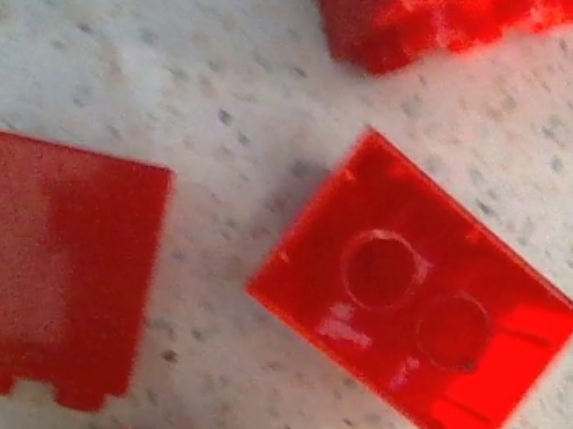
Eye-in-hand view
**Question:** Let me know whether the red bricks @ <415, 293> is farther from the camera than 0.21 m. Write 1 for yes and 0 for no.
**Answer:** 0

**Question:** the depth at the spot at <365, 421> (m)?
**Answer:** 0.123 m

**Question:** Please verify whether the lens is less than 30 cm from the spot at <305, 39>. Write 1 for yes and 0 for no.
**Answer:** 1

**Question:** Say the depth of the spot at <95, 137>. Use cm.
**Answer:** 11.3 cm

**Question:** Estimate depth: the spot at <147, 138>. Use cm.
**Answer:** 11.5 cm

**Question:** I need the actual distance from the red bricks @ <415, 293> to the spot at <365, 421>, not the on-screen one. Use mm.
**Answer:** 31 mm

